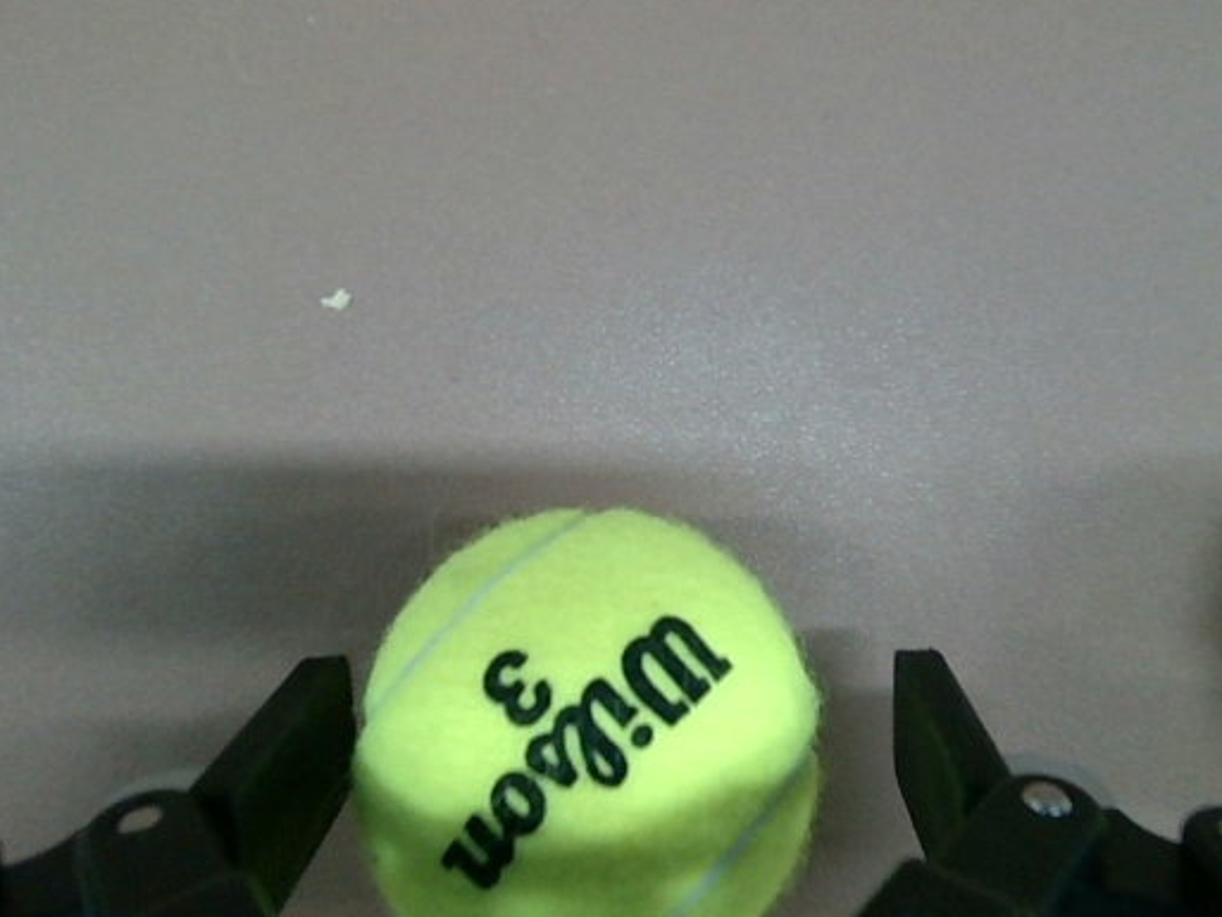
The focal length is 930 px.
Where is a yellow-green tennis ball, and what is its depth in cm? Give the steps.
Position in the image: (594, 701)
Edge pixels: (365, 713), (815, 713)
Span in pixels = 815 - 365 = 450 px
Real span ≈ 6.7 cm
Distance = focal length · real span / span in pixels = 930 · 6.7 / 450 = 13.8 cm
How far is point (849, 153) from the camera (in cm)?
18.6
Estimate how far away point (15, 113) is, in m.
0.171
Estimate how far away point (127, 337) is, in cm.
16.7
